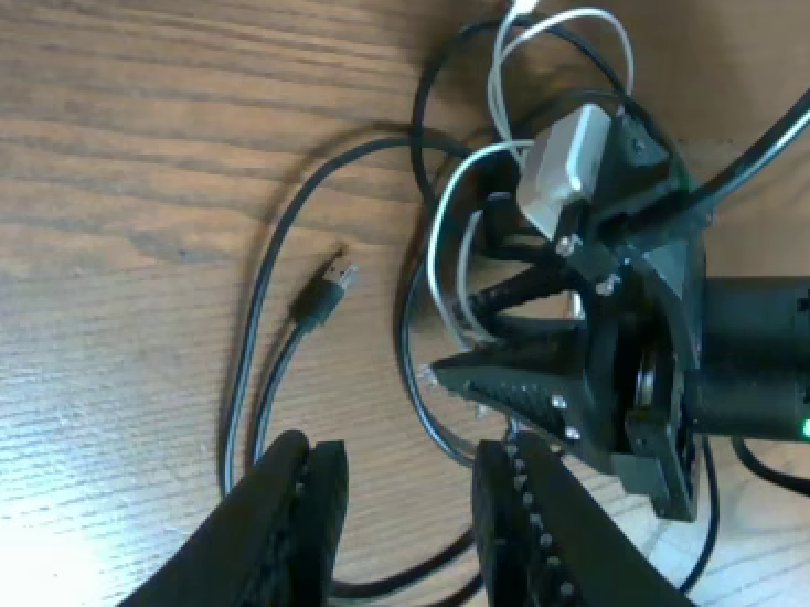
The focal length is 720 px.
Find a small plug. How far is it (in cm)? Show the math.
Pixel: (325, 292)
Edges: (302, 323), (348, 261)
Apparent size = sqrt((348 - 302)^2 + (323 - 261)^2) = 77 px
Physical size ≈ 3.3 cm
Distance = focal length * physical size / apparent size = 720 * 3.3 / 77 = 30.9 cm
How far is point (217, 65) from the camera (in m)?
0.277
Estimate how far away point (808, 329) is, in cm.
22.2
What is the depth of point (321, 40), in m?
0.302
